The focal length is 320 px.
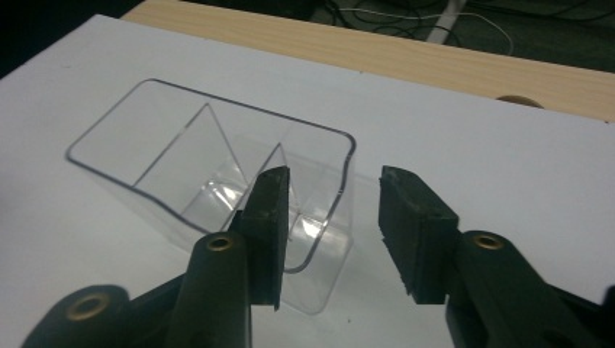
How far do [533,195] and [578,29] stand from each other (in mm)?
1574

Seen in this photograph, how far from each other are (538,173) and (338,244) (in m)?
0.156

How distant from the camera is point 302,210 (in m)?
0.228

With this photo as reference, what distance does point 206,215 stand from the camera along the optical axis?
0.785 ft

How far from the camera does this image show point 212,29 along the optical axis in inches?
16.87

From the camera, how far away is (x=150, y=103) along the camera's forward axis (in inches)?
7.27

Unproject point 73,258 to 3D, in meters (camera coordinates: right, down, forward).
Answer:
(-0.173, 0.063, 0.232)

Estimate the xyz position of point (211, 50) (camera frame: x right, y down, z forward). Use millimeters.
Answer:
(-111, -144, 366)

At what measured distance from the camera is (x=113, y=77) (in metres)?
0.358

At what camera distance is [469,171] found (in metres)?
0.234

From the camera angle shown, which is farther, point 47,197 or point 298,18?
point 298,18

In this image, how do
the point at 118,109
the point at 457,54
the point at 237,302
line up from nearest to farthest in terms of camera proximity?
the point at 237,302, the point at 118,109, the point at 457,54

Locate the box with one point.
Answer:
(211, 152)

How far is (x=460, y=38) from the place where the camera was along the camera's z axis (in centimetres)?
135.4

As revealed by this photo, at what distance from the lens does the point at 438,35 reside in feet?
4.418

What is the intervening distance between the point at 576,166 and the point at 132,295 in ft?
1.062

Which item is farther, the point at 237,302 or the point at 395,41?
the point at 395,41

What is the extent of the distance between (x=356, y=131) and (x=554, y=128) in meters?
0.155
